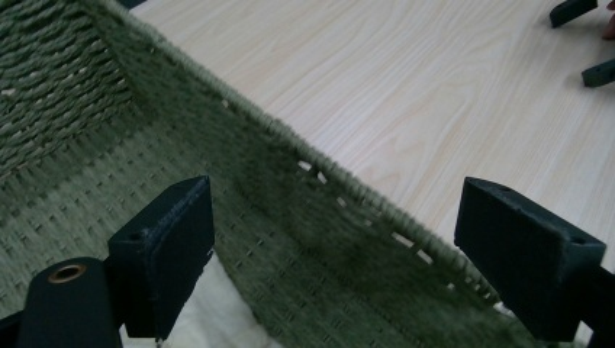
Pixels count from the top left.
Depth reading at pixel 421,284? Tell me briefly.
Answer:
That's 0.136 m.
Is pixel 238,319 or pixel 113,164 the nearer one? Tell me briefly.
Answer:
It's pixel 238,319.
What's the depth of pixel 457,81 in this frame? Tell me briefly.
Answer:
I'd estimate 0.315 m.
Let me know the depth of pixel 155,57. Tell me briefly.
Answer:
The depth is 0.177 m.
Does pixel 55,229 appear deeper in the image than pixel 257,163?
Answer:
Yes
distance pixel 238,319 and pixel 257,163
Tell me briefly.
Answer:
About 0.106 m apart.
